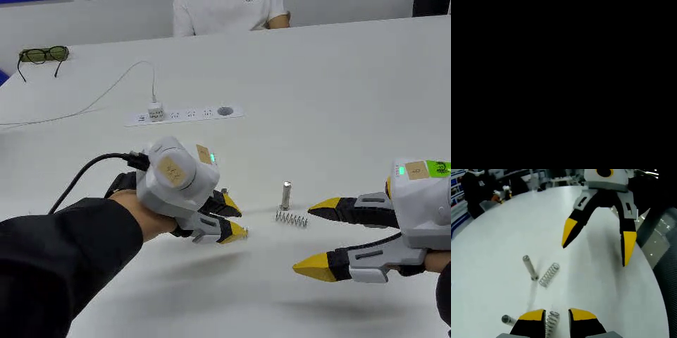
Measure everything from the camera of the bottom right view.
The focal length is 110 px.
Input: If I'm looking through this camera, how far away is the pin located at (508, 319)? Round it. Tell me briefly.
Output: 9 cm or so.
Input: Which is at less depth: the point at (559, 177) or the point at (500, 313)? Answer in a sentence.
Output: Pretty sure it's the point at (500, 313).
Input: If I'm looking through this camera, how far away is the point at (634, 306)? Round it. Tell me briefly.
Output: Estimated at 14 cm.
Input: I'm wondering how far the point at (543, 315) is from the pin located at (508, 319). Round it. Tell me briefly.
Output: Best guess: 5 cm.
Input: From the camera's point of view, which is nearer: the point at (470, 292) or the point at (501, 241)? Tell me briefly.
Output: The point at (470, 292).
Input: How far is the point at (500, 313) to the point at (606, 267)? Round it. Tell me briefly.
Output: ~23 cm
